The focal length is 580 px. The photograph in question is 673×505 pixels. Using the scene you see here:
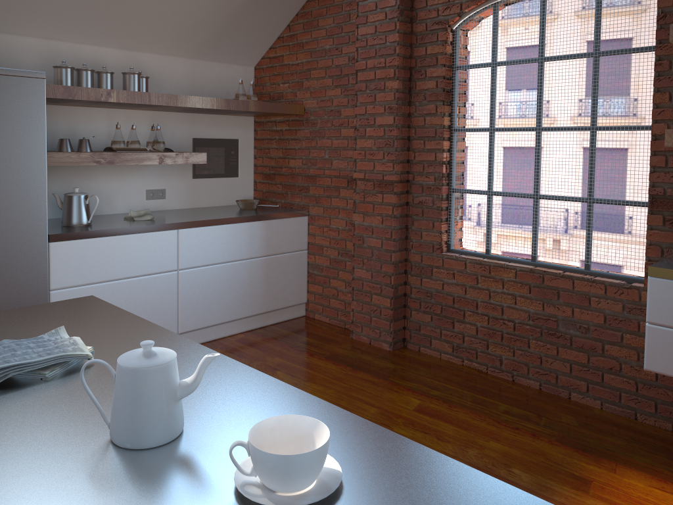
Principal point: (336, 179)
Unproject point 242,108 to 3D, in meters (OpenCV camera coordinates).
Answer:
(-0.68, -0.52, 4.22)

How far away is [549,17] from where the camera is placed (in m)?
6.65

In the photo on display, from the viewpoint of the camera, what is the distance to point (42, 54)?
3.84m

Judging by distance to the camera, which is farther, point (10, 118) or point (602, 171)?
point (602, 171)

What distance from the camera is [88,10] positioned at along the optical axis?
379 centimetres

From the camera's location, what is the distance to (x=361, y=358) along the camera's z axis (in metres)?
3.80

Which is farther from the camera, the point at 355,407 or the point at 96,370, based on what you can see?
the point at 355,407

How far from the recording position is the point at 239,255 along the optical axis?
4.20 meters

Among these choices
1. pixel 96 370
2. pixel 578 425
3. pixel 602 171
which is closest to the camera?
pixel 96 370

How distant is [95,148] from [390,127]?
82.6 inches

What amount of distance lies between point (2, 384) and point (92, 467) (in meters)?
0.41

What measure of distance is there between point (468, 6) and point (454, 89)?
20.5 inches

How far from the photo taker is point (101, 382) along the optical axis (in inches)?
45.7

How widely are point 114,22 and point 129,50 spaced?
1.09 ft

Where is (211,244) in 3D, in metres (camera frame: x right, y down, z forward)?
(-0.87, 0.45, 4.02)

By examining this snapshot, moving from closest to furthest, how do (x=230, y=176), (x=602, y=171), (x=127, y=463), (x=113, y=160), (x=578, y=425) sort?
(x=127, y=463) → (x=578, y=425) → (x=113, y=160) → (x=230, y=176) → (x=602, y=171)

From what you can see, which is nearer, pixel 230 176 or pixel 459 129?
pixel 459 129

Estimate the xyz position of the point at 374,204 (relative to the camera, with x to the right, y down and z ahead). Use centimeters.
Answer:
(27, 17, 400)

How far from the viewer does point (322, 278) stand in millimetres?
4574

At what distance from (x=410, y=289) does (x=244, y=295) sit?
122cm

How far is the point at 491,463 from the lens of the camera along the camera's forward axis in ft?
8.36

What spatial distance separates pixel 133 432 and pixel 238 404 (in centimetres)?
22

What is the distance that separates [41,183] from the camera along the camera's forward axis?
3.20 m
